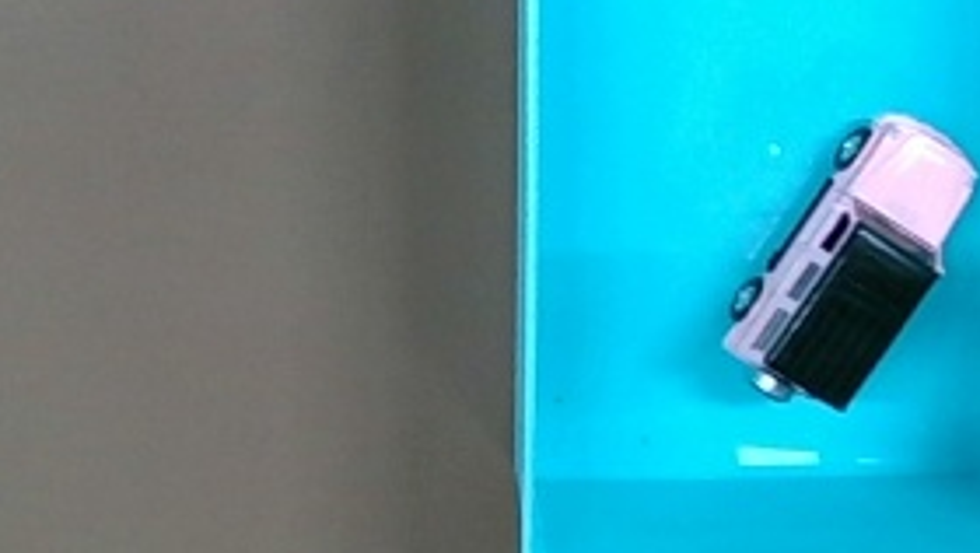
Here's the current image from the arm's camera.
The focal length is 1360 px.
### If the image were cropped to keep only x >= width / 2, would the car be cut out?
no

### Going by the picture, should the car be shifted right or left to make it less off-centre?
left

